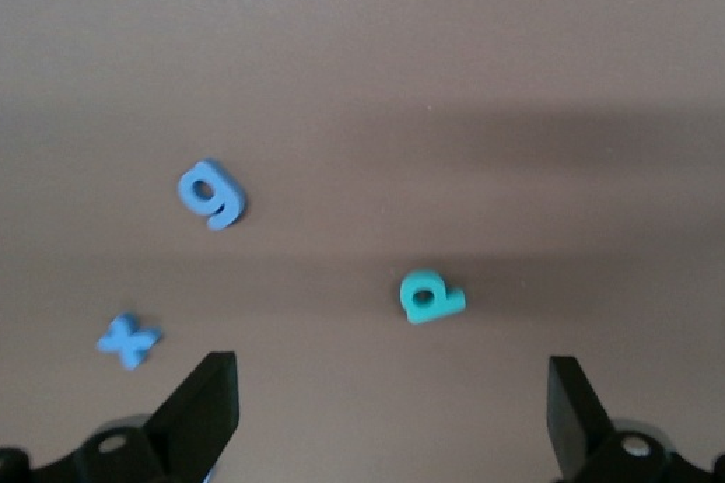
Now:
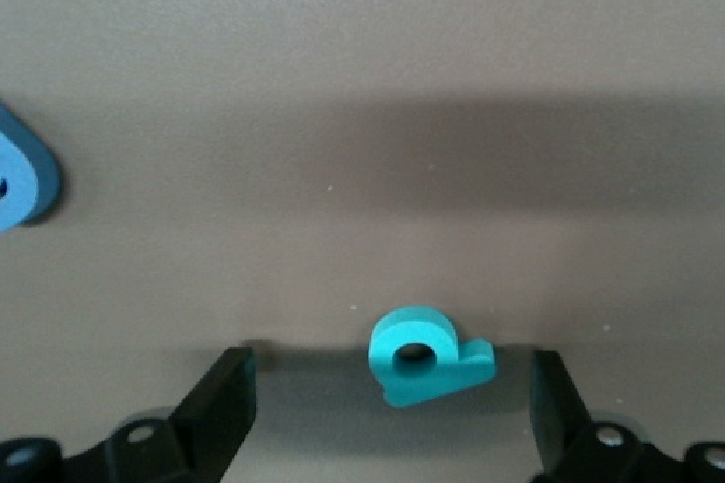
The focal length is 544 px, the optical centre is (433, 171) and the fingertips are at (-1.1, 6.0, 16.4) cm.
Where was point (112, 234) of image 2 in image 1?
[271, 228]
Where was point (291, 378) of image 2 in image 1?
[355, 308]
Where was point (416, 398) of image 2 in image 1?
[425, 318]
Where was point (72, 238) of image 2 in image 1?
[249, 231]
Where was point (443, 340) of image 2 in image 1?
[439, 289]
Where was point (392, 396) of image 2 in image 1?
[412, 318]
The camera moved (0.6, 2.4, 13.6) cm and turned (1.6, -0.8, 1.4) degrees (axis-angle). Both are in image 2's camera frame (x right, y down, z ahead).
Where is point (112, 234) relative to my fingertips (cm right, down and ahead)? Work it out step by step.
In image 1: (271, 228)
Lens distortion: small
Corrected for the turn = (271, 228) rotated by (-1.6, 0.8, -1.4) degrees = (280, 247)
Disparity in x = 280 - 112 = 168 px
Pixels from centre = 280 - 433 = -153 px
Depth = (focal length * move right - pixels from centre * move ahead) / disparity = (544 * 0.6 - (-153) * 13.6) / 168 = (326.4 - (-2080.8)) / 168 = 2407.2 / 168 = 14.3 cm
Right of the camera = (x - centre x) * depth / focal length = (112 - 433) * 14.3 / 544 = -8.4 cm
Down from the camera = (y - centre y) * depth / focal length = (234 - 171) * 14.3 / 544 = 1.7 cm
From the fingertips = (right, down, depth) - fingertips = (-8.4, 1.7, 14.3) - (-1.1, 6.0, 16.4) = (-7.3, -4.3, -2.1) cm
Between the fingers? no
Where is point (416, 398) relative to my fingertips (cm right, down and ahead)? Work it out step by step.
In image 1: (425, 318)
Lens distortion: small
Corrected for the turn = (425, 318) rotated by (-1.6, 0.8, -1.4) degrees = (436, 334)
Disparity in y = 334 - 398 = -64 px
Pixels from centre = 334 - 171 = 163 px
Depth = (focal length * move down - pixels from centre * move ahead) / disparity = (544 * 2.4 - 163 * 13.6) / (-64) = (1305.6 - 2216.8) / (-64) = -911.2 / (-64) = 14.2 cm
Right of the camera = (x - centre x) * depth / focal length = (416 - 433) * 14.2 / 544 = -0.4 cm
Down from the camera = (y - centre y) * depth / focal length = (398 - 171) * 14.2 / 544 = 5.9 cm
From the fingertips = (right, down, depth) - fingertips = (-0.4, 5.9, 14.2) - (-1.1, 6.0, 16.4) = (0.7, -0.1, -2.2) cm
Between the fingers? yes
